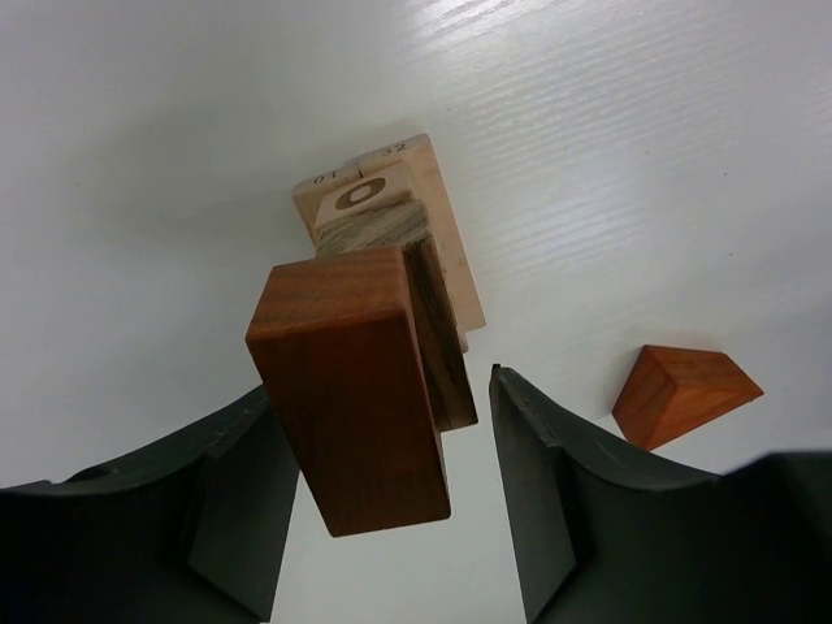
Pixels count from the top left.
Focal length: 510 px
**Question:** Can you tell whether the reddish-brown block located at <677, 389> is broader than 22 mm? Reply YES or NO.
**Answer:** YES.

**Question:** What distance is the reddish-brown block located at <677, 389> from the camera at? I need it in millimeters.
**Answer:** 205

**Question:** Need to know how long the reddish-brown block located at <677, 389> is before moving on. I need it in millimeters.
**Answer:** 57

